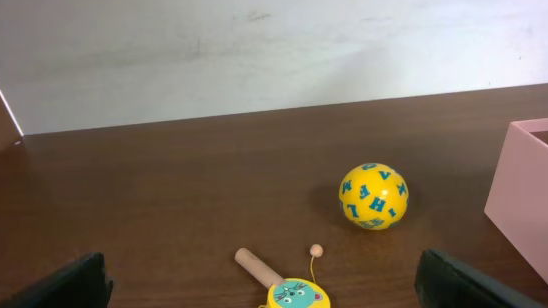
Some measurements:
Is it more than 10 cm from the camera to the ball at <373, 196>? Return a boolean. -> true
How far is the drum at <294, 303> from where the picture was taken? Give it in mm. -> about 251 mm
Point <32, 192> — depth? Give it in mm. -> about 460 mm
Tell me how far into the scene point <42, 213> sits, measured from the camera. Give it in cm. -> about 41.5 cm
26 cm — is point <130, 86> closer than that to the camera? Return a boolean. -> false
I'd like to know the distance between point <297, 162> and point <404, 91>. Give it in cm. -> about 28.0 cm
